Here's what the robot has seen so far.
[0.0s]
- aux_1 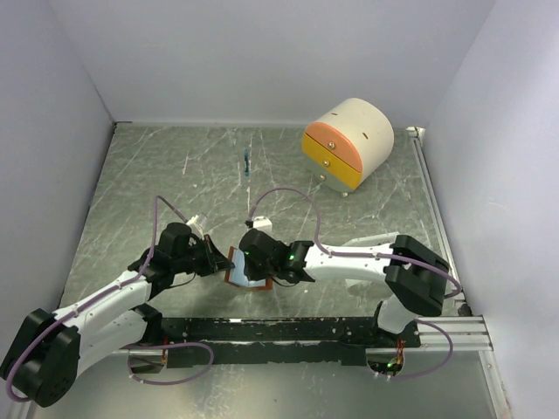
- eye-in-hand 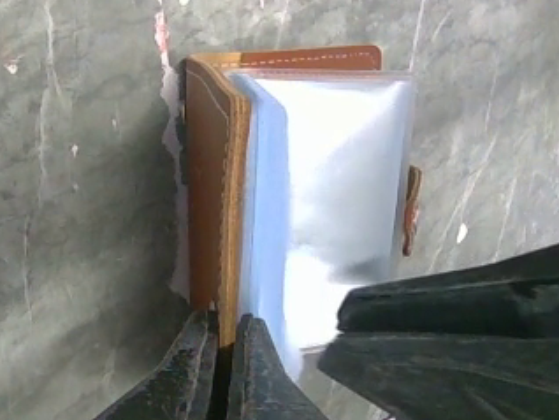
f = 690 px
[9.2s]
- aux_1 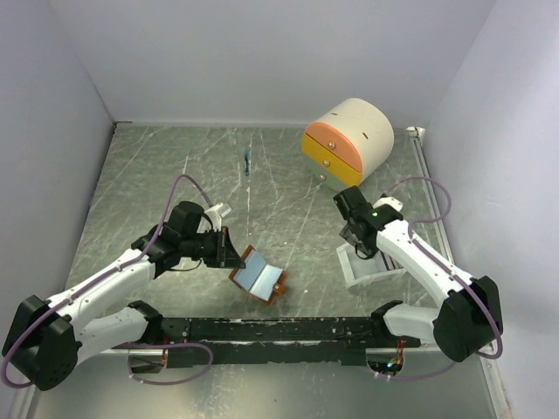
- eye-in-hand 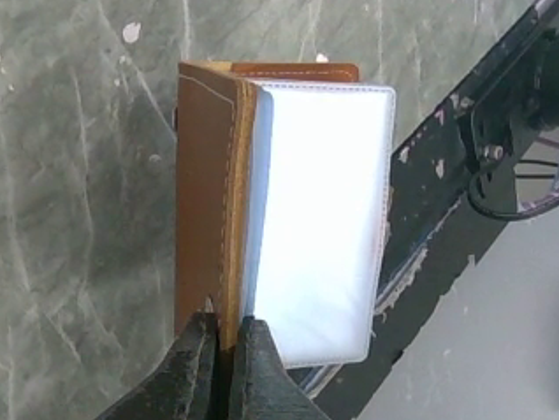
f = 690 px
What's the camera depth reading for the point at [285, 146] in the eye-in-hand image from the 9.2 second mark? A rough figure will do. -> 20 centimeters
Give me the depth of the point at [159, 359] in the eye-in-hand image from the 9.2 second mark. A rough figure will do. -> 28 centimeters
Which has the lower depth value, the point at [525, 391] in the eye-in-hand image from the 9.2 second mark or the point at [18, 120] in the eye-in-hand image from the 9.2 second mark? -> the point at [18, 120] in the eye-in-hand image from the 9.2 second mark
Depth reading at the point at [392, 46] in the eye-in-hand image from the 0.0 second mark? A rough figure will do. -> 27 centimeters
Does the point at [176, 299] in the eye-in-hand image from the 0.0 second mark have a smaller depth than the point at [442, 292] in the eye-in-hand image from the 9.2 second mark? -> yep
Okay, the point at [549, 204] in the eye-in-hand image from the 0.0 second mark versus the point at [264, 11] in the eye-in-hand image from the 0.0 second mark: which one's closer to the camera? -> the point at [264, 11] in the eye-in-hand image from the 0.0 second mark
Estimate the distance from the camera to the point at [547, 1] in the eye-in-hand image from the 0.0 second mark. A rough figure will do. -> 36 centimeters
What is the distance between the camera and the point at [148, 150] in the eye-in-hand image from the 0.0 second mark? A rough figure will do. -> 19 centimeters
